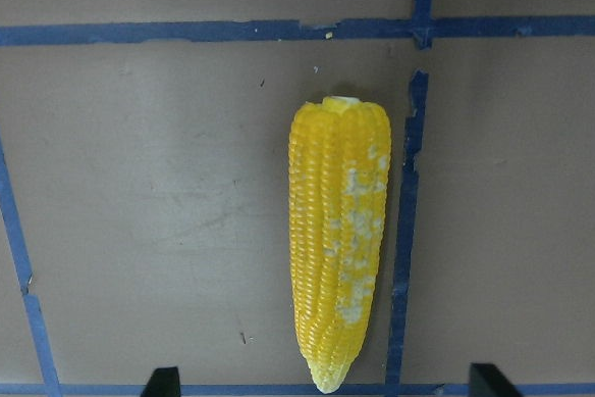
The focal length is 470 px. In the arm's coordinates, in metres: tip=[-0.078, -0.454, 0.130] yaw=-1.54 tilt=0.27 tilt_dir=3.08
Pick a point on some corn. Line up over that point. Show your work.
Corn: at (338, 149)
Going straight down, the gripper lands at: (311, 252)
Error right in the image ≈ 0.013 m
Error up in the image ≈ 0.055 m
Image right, in the arm's axes = (cos(yaw), sin(yaw)) = (cos(-1.54), sin(-1.54)) = (0.031, -1.000)
Image up, in the arm's axes = (-sin(yaw), cos(yaw)) = (1.000, 0.031)
Move = error right × image right + error up × image up = 0.013 × (0.031, -1.000) + 0.055 × (1.000, 0.031) = (0.055, -0.011) m
Goal = tip + move = (-0.078, -0.454) + (0.055, -0.011) = (-0.023, -0.465) m
Length of the move = √(0.055² + (-0.011)²) = 0.056 m
Lined up before the move (within 0.02 m)? 0.056 ≥ 0.02, so no
